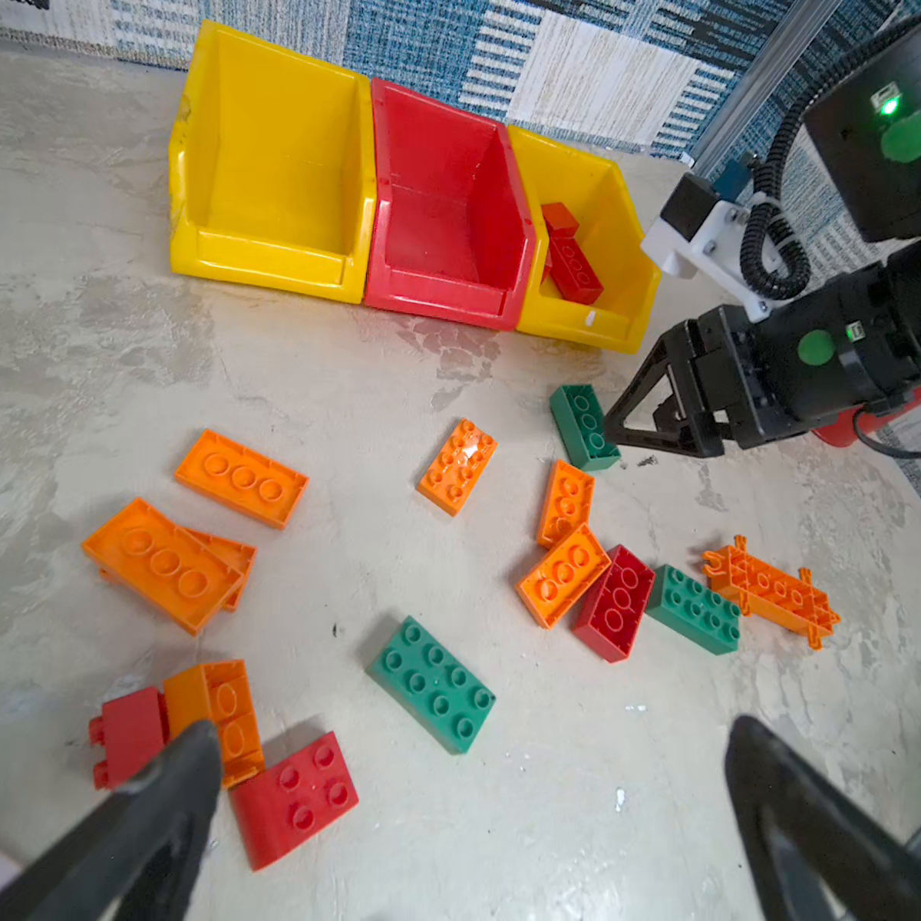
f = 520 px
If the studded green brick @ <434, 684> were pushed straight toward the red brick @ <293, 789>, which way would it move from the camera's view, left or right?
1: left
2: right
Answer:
1
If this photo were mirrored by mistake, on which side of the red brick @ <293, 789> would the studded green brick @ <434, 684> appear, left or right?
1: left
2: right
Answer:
1
